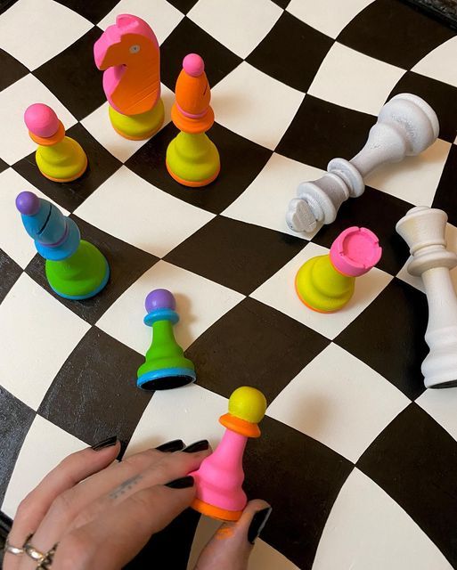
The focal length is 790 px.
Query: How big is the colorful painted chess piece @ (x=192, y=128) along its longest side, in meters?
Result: 0.07 m
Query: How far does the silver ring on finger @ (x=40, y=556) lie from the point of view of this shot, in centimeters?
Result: 33 cm
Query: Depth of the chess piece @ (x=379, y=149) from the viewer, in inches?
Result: 16 in
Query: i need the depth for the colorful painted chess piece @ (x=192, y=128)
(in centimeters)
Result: 40 cm
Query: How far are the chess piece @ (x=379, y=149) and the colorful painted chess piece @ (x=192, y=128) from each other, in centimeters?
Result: 10 cm
